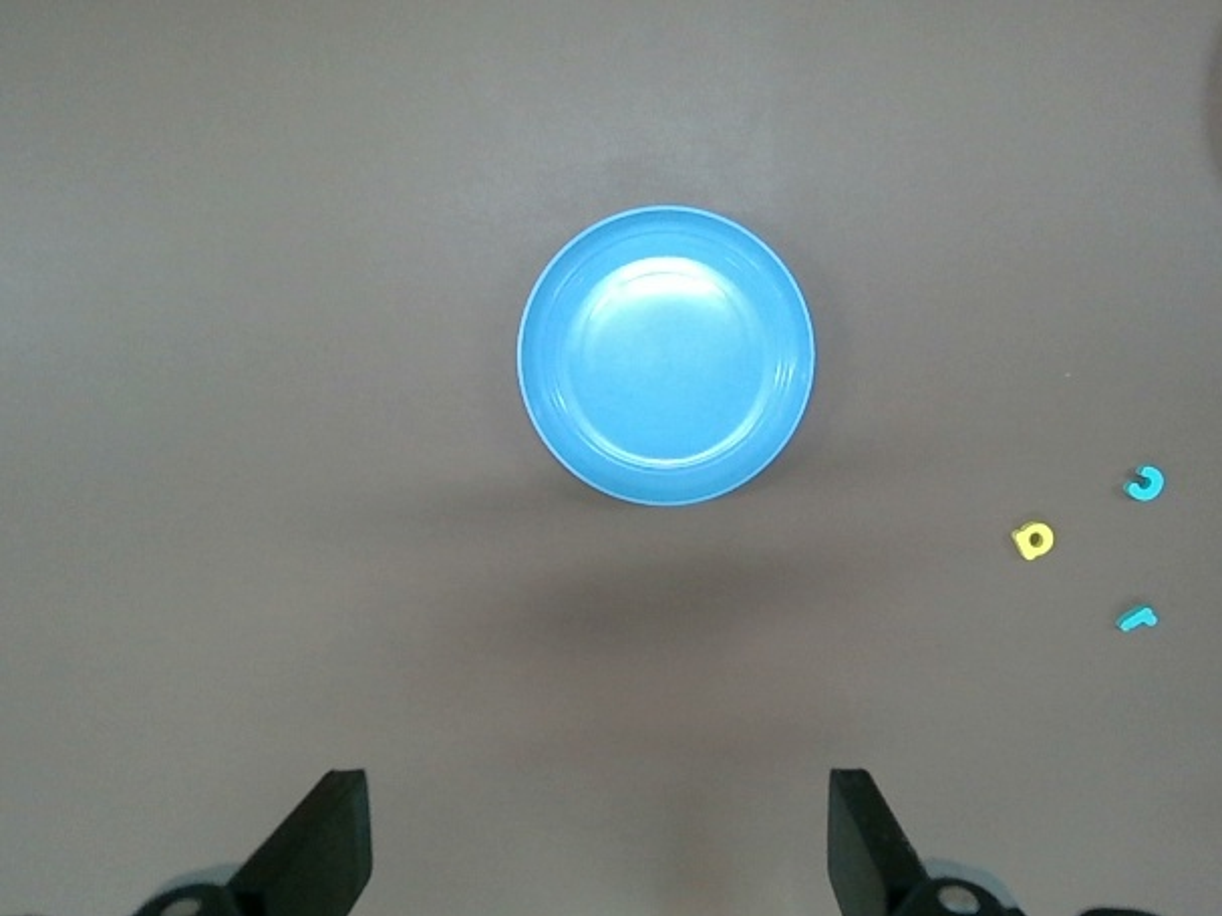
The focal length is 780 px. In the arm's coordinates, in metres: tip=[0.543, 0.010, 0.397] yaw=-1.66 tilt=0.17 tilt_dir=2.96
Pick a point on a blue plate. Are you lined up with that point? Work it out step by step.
Blue plate: at (665, 333)
Spot straight below the gripper: (643, 436)
Error right in the image: about 0.017 m
Error up in the image: about 0.071 m
Image right, in the arm's axes = (cos(yaw), sin(yaw)) = (cos(-1.66), sin(-1.66)) = (-0.089, -0.996)
Image up, in the arm's axes = (-sin(yaw), cos(yaw)) = (0.996, -0.089)
Move = error right * image right + error up * image up = 0.017 * (-0.089, -0.996) + 0.071 * (0.996, -0.089) = (0.069, -0.023) m
Target = tip + move = (0.543, 0.010) + (0.069, -0.023) = (0.612, -0.013) m
Length of the move = sqrt(0.069^2 + (-0.023)^2) = 0.073 m
Lined up (within 0.02 m)? 0.073 >= 0.02, so no
